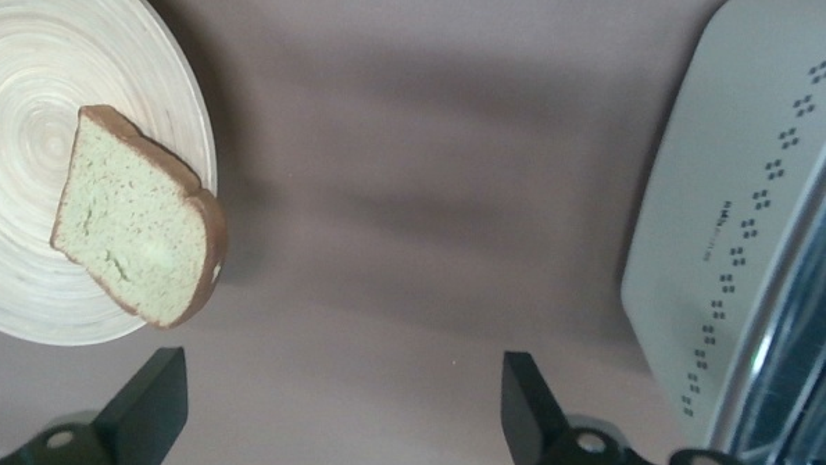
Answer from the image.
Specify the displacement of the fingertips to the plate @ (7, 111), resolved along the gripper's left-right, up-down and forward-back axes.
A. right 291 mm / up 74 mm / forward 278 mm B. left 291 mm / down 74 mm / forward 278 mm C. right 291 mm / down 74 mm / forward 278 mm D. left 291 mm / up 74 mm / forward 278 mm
D
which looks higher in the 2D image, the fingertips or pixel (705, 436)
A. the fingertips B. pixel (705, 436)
A
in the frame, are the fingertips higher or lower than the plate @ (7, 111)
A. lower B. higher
A
